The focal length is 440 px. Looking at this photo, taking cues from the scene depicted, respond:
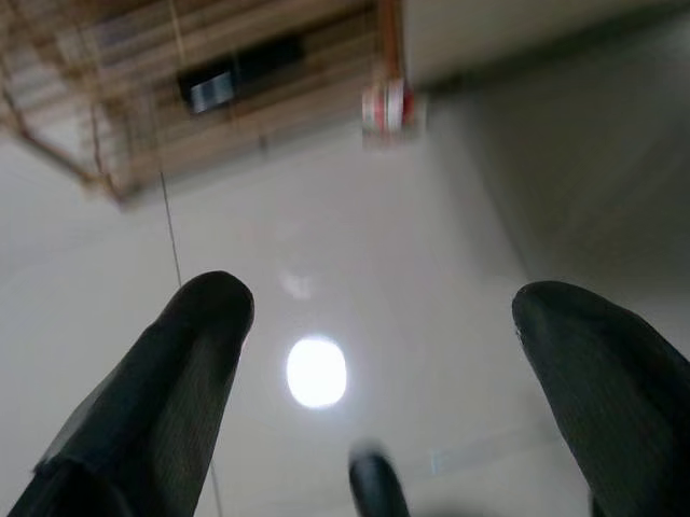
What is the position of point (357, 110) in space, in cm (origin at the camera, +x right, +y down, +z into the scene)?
(1.8, -29.6, 87.8)

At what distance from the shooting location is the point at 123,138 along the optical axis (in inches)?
36.61

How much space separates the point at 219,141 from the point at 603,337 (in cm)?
93.2

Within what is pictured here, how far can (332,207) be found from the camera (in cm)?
83.3

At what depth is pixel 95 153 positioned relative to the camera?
2.791ft

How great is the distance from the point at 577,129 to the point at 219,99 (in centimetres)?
69.3

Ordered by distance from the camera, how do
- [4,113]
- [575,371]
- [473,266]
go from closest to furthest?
[575,371], [4,113], [473,266]

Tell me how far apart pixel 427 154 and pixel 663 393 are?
2.661 ft

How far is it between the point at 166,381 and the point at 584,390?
0.230 ft

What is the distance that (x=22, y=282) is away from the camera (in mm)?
902

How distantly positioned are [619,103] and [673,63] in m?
0.134

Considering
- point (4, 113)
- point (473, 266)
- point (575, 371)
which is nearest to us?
point (575, 371)

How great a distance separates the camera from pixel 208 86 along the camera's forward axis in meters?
0.795

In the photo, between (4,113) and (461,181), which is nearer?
(4,113)

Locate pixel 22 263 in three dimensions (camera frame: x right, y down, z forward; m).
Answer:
(-0.689, 0.012, 0.917)

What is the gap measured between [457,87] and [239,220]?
504 mm

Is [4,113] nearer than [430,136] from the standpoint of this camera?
Yes

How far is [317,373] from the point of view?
2.404 ft

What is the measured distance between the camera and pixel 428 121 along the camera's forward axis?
0.852m

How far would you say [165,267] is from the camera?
848mm

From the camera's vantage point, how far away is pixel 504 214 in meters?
0.816

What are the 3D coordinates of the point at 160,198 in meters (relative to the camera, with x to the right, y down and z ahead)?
(-0.389, -0.122, 0.901)

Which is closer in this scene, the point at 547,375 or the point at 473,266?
the point at 547,375
